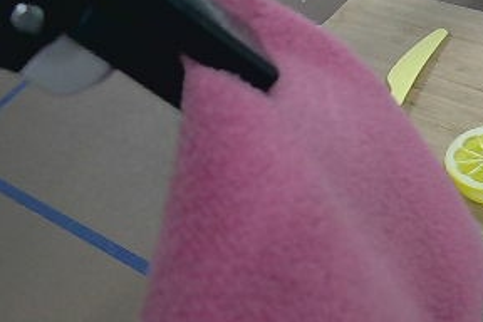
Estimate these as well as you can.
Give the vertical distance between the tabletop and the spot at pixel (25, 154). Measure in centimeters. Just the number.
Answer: 0.0
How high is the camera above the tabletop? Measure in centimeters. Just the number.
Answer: 40.5
